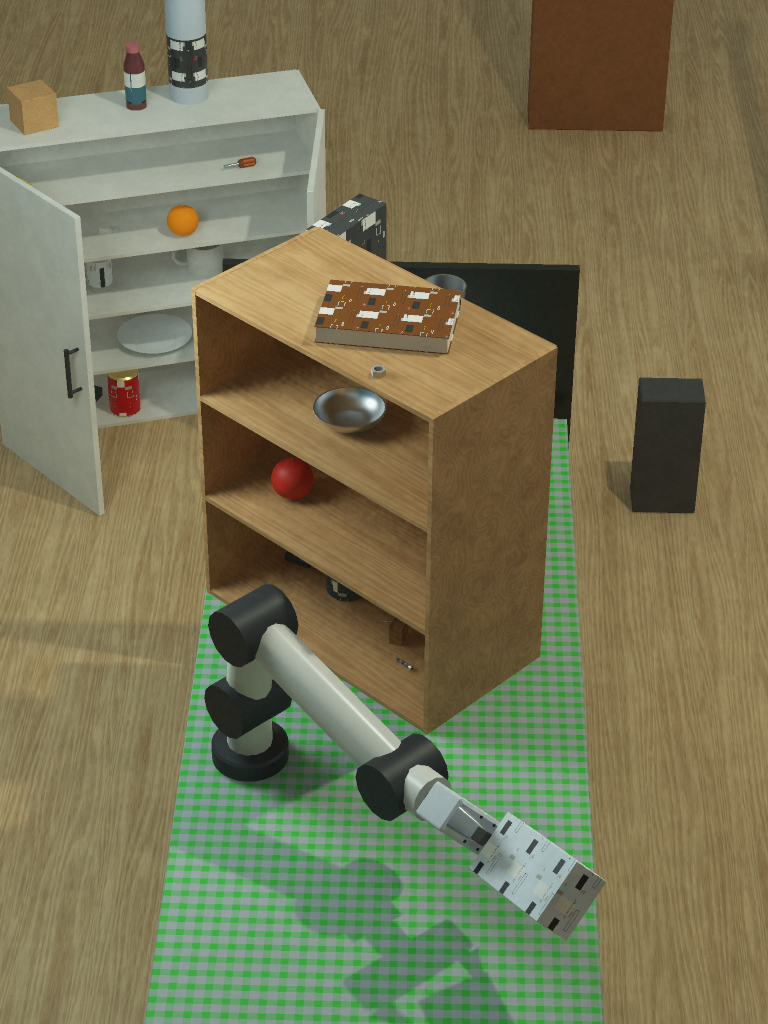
the point at (x=441, y=480) camera depth = 3.41 metres
the box seen at (x=537, y=876) distance from lens = 3.11 metres
camera range to the point at (x=314, y=649) = 3.84 metres
